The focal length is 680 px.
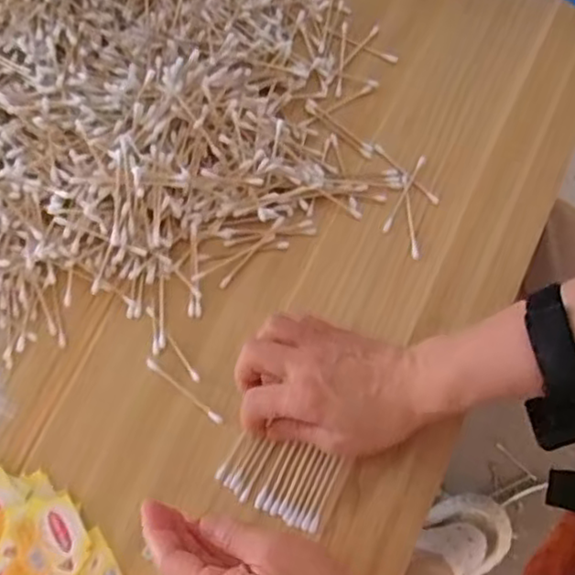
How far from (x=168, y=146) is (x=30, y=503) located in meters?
0.272

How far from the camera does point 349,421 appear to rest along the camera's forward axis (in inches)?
16.07

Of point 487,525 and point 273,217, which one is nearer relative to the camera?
point 273,217

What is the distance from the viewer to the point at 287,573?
0.355m

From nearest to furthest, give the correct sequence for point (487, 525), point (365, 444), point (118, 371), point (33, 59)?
point (365, 444) < point (118, 371) < point (33, 59) < point (487, 525)

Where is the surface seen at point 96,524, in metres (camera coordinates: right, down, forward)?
(-0.125, 0.158, 0.454)

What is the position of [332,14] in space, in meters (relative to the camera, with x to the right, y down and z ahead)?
(0.040, -0.227, 0.582)

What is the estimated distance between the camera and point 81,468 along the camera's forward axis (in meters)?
0.473

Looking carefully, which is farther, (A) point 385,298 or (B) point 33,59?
(B) point 33,59

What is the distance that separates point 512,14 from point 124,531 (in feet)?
1.632

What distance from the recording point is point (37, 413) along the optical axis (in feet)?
1.611

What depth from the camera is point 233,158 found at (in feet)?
1.733

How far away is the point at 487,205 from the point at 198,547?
0.320 metres

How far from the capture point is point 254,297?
1.683 feet

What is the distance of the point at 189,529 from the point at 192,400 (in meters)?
0.090

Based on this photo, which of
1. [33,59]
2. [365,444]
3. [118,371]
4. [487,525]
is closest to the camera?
[365,444]

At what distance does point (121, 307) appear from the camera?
0.512 meters

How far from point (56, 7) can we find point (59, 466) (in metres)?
0.357

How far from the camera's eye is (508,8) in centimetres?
56.4

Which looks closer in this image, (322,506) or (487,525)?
(322,506)

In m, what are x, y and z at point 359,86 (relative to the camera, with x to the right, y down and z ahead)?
(0.060, -0.161, 0.558)

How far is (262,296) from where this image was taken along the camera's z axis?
513mm

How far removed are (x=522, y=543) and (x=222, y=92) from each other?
2.286 feet
